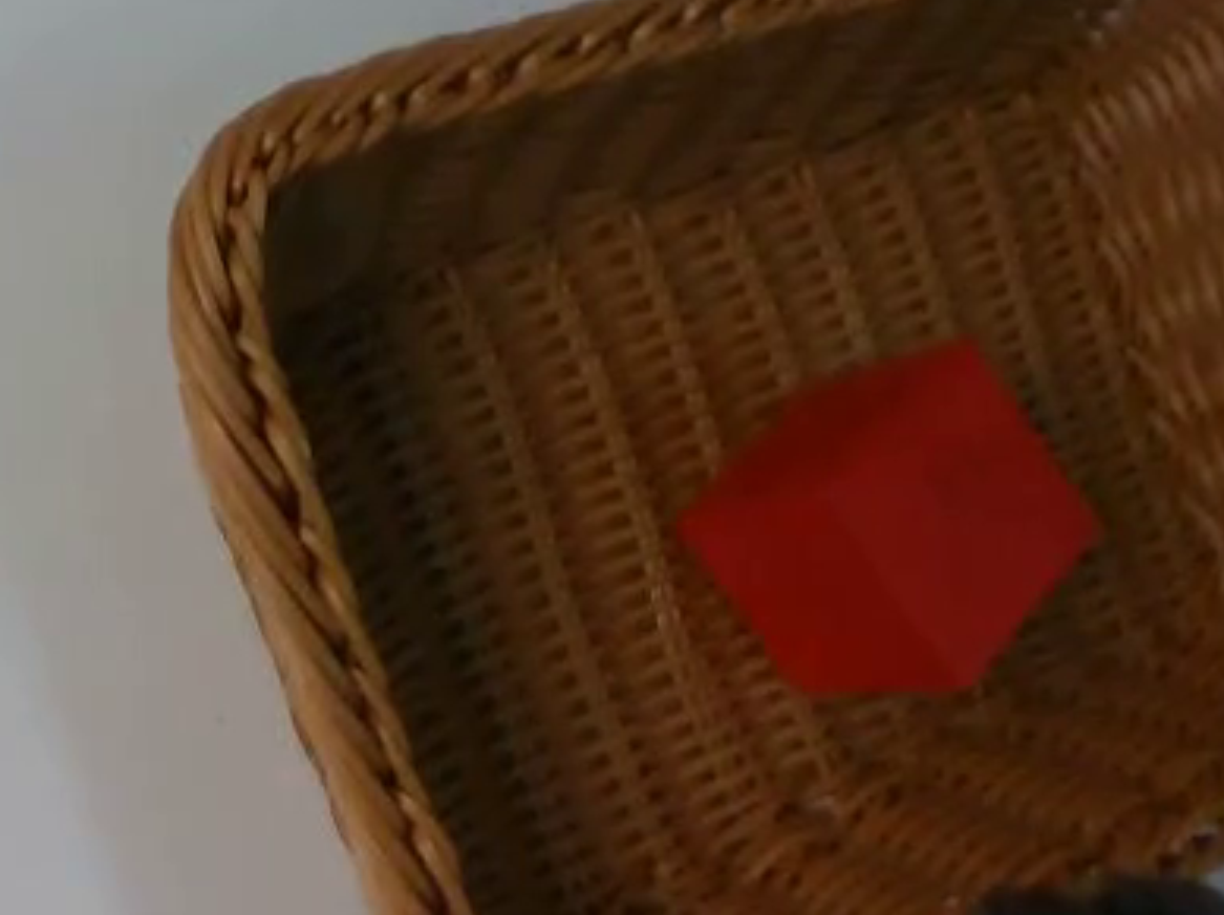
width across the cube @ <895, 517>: 67 mm.
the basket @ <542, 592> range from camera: 386 mm.
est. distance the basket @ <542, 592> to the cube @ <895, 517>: 70 mm.
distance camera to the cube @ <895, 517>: 361 mm.
